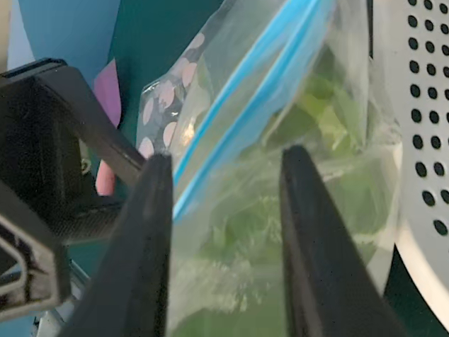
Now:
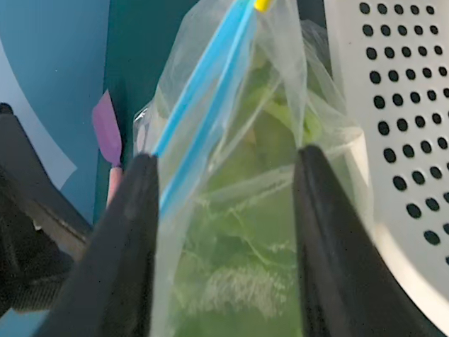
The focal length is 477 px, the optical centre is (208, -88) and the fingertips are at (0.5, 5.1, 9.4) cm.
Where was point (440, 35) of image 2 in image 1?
out of view
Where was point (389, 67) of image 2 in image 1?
[429, 84]
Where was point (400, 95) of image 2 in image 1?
[437, 113]
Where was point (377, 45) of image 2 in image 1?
[420, 60]
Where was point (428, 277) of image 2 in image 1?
out of view
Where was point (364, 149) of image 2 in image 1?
[400, 157]
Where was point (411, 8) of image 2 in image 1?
out of view
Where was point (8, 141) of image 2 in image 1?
[73, 85]
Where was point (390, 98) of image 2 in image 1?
[427, 114]
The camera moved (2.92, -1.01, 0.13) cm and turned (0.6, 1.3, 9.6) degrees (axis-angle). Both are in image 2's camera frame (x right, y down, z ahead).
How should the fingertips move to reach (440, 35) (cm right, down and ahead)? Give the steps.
Same point in image 1: out of view, so can't triangulate
Depth by eye ≈ 28.4 cm
Right of the camera ≈ 13.8 cm
Down from the camera ≈ 6.8 cm
Offset = (right, down, depth) - fingertips = (13.8, 6.8, 28.4) - (0.5, 5.1, 9.4) = (13.3, 1.7, 19.0) cm
Between the fingers? no
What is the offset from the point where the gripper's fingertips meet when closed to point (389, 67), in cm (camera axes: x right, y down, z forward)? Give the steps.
Same point in image 1: (429, 84)
Lens distortion: small
With the camera's turn undone = (429, 84) rotated by (-0.6, -1.3, -9.6) degrees = (442, 50)
Disparity in x = 442 - 389 = 53 px
Pixels from centre = 442 - 208 = 234 px
Depth = (focal length * move right - pixels from centre * move ahead) / disparity = (477 * 2.92 - 234 * 0.13) / 53 = (1392.84 - 30.42) / 53 = 1362.42 / 53 = 25.7 cm
Right of the camera ≈ 9.7 cm
Down from the camera ≈ 7.8 cm
Offset = (right, down, depth) - fingertips = (9.7, 7.8, 25.7) - (0.5, 5.1, 9.4) = (9.2, 2.7, 16.3) cm
Between the fingers? no
